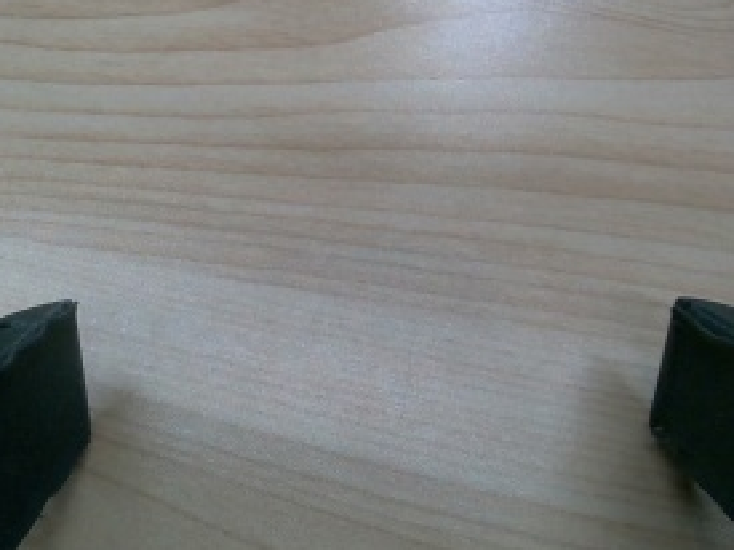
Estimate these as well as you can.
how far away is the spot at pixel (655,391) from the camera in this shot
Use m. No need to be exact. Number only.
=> 0.09
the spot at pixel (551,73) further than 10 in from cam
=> no
